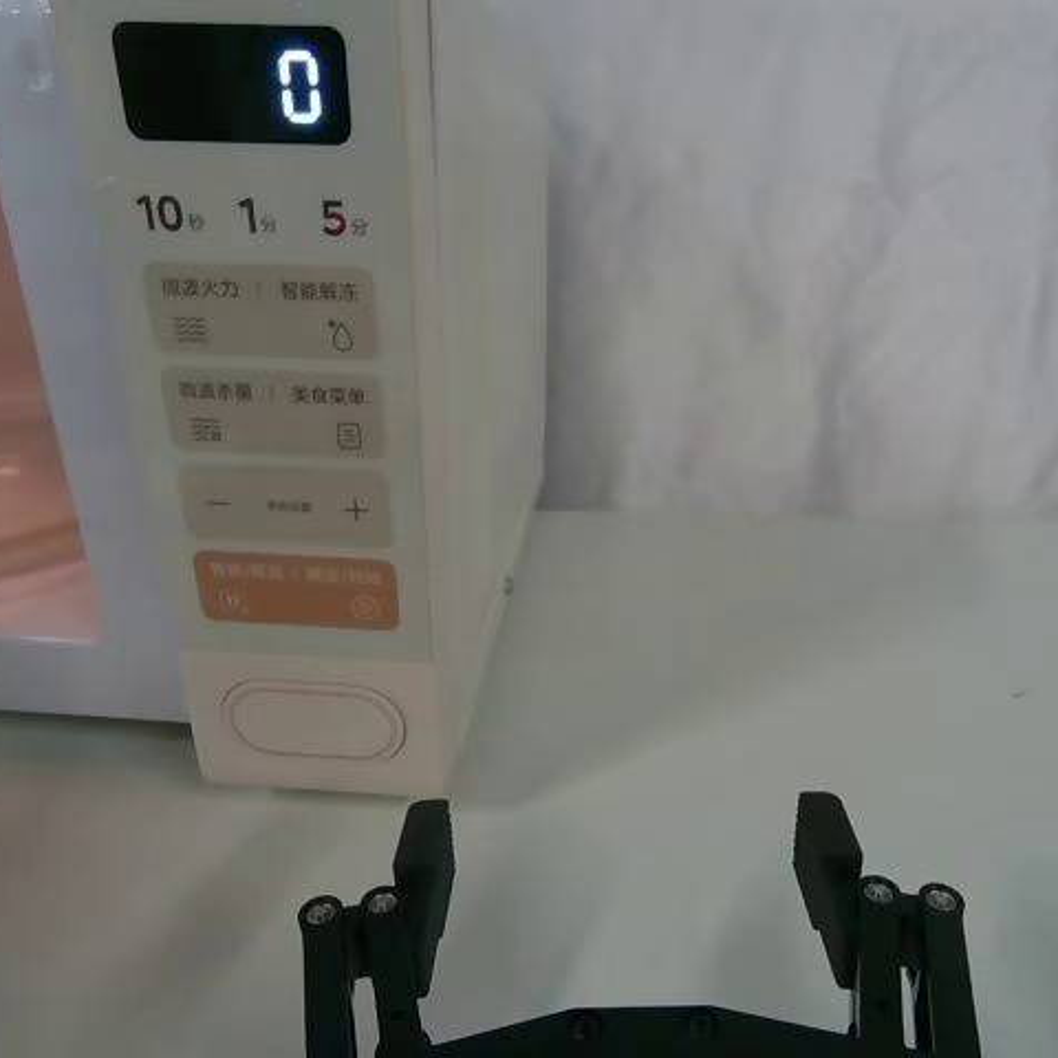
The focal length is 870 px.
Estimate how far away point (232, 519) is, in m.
0.240
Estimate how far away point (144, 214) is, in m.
0.207
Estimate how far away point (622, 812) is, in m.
0.296
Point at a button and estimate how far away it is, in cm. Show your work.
Pixel: (314, 719)
Opposite edges: (225, 716), (403, 726)
Apparent size = √((403 - 225)² + (726 - 716)²) = 178 px
True size ≈ 5.6 cm
Depth = focal length · true size / apparent size = 870 · 5.6 / 178 = 27.4 cm
